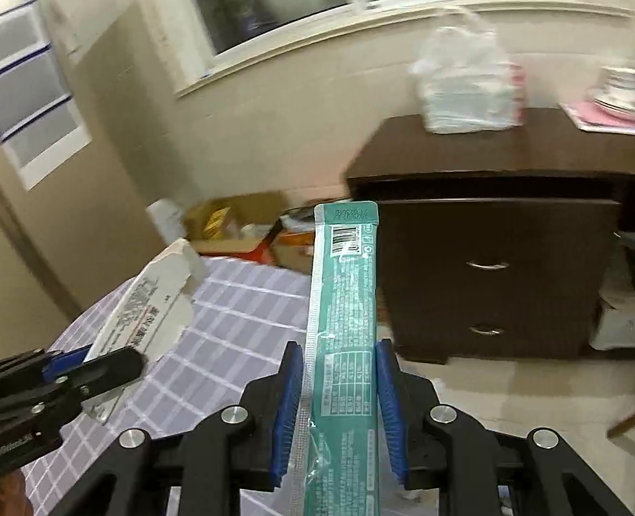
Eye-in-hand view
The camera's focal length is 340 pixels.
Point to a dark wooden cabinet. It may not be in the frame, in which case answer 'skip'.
(498, 234)
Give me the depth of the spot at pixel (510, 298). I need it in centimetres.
That's 70.5 cm.
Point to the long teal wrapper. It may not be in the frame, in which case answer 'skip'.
(343, 367)
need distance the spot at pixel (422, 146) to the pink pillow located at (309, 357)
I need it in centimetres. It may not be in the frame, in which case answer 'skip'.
skip
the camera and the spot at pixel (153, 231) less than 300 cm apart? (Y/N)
Y.
